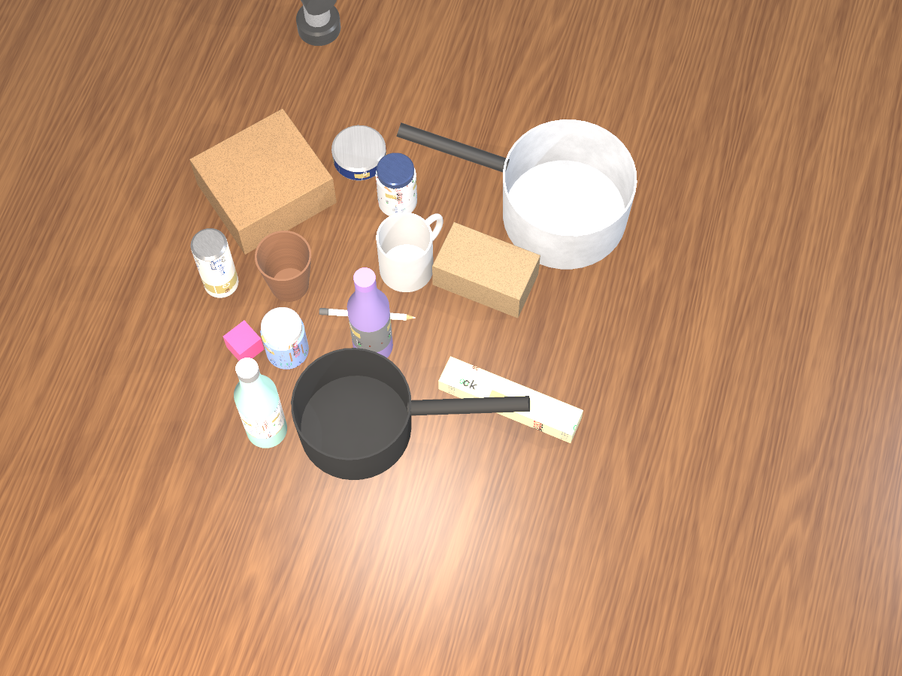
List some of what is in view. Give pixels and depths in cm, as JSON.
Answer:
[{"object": "can", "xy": [214, 263], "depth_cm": 219.4}]

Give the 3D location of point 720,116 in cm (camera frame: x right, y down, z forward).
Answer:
(43.3, -35.7, 243.2)

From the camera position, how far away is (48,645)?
6.855ft

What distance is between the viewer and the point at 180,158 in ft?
7.884

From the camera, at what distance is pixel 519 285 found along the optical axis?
2.237 m

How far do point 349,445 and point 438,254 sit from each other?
31.4 cm

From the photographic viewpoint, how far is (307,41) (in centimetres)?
248.2

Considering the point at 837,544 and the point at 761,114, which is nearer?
the point at 837,544

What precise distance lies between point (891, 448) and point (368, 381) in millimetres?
770

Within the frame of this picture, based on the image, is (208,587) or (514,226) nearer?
(208,587)

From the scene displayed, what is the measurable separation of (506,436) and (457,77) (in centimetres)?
62.5

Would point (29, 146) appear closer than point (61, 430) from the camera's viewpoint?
No

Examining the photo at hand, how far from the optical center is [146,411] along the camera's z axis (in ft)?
7.313

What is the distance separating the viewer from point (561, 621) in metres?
2.101

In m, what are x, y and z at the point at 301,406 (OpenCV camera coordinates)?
(-0.218, 0.100, 2.199)

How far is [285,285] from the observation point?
87.58 inches

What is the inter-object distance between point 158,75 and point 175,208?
0.823ft

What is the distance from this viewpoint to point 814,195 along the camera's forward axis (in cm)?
237.2
